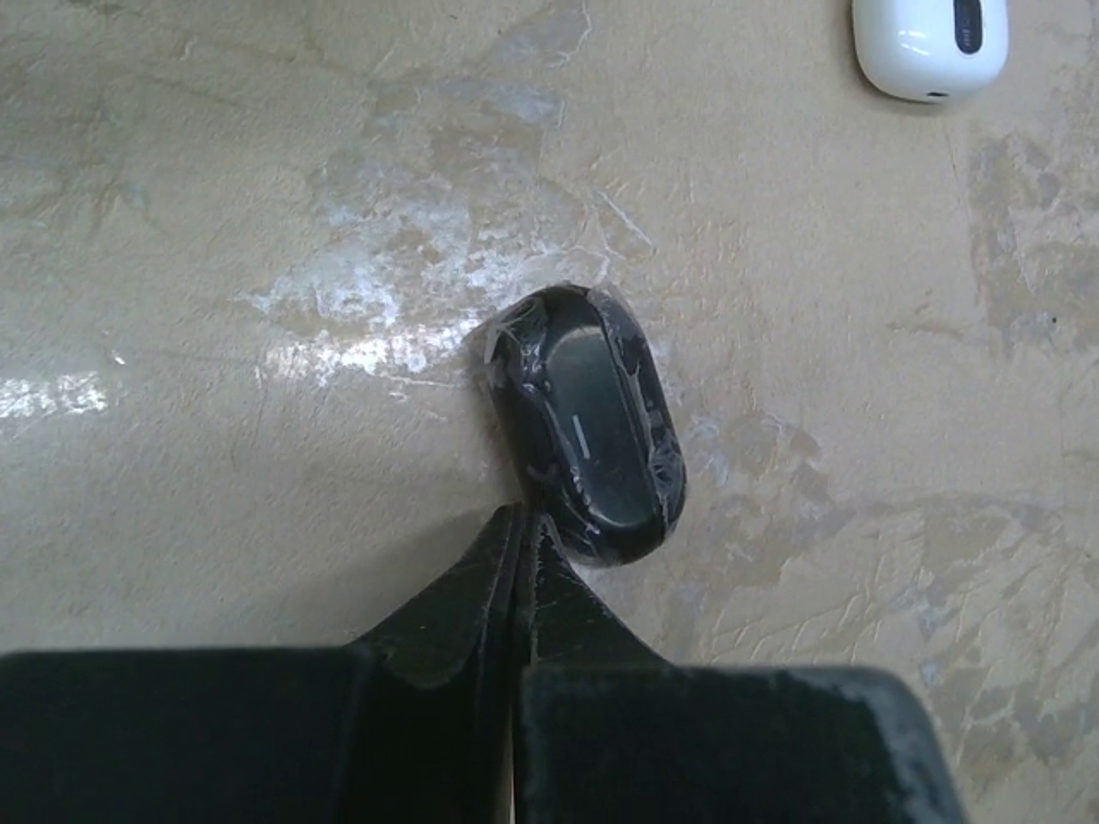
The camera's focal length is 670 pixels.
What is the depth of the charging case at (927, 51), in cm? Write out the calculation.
Real size ≈ 4.7 cm
Edges: (857, 51), (1007, 51)
Size in pixels = 1007 - 857 = 150 px
Distance = focal length × real size / size in pixels = 670 × 4.7 / 150 = 21.0 cm
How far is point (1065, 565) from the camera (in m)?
0.243
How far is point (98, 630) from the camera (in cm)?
13.2
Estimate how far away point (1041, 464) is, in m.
0.240
